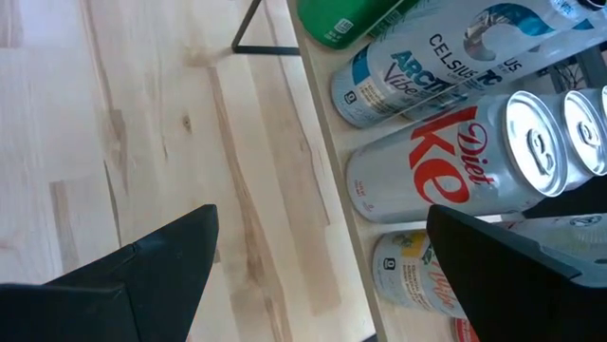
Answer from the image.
Query: Compute the distance from the fingertips to the silver can @ (570, 105).
[A] 183 mm [B] 90 mm
Result: A
Query: Would the gripper still be short of the green can @ (338, 20) after advancing 280 mm in the direction it points?
[A] Yes [B] No
Result: B
Query: Which horizontal and vertical shift centers the end effector on the green can @ (338, 20)?
[A] right by 17 mm, up by 79 mm [B] right by 17 mm, down by 79 mm
Result: A
